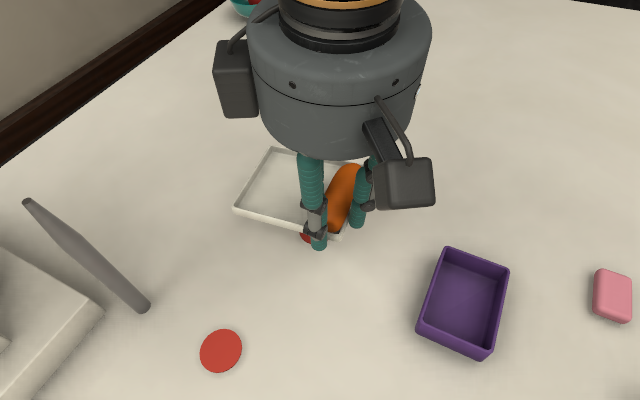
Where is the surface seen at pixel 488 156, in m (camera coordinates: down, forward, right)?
(-0.058, 0.491, 0.224)

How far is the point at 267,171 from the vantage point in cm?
42.1

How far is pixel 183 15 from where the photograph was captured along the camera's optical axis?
2151 mm

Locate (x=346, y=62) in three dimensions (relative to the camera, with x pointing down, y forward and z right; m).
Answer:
(-0.065, 0.175, 0.013)

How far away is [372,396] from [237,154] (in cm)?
34.3

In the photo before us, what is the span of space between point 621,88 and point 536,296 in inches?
16.23

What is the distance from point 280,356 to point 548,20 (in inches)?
30.03

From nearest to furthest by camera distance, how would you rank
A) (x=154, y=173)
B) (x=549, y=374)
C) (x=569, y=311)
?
(x=549, y=374), (x=569, y=311), (x=154, y=173)

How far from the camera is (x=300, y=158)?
0.754 feet

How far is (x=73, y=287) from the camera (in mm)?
398

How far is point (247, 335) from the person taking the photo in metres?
0.359

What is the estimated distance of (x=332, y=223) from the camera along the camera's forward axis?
0.343 metres

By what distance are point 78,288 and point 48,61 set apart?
1766 millimetres

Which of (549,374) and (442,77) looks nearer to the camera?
(549,374)

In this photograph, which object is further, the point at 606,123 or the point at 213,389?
the point at 606,123

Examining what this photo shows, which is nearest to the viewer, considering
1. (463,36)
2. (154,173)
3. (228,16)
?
(154,173)

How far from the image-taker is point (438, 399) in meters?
0.319

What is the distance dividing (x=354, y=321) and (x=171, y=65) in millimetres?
552

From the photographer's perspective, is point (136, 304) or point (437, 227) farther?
point (437, 227)

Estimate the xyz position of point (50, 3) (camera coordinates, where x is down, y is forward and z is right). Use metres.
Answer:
(-0.857, 1.607, -1.176)

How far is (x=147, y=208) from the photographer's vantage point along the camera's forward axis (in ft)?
1.511

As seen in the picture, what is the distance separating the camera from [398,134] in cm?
16.8

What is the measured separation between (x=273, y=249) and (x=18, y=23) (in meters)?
1.813
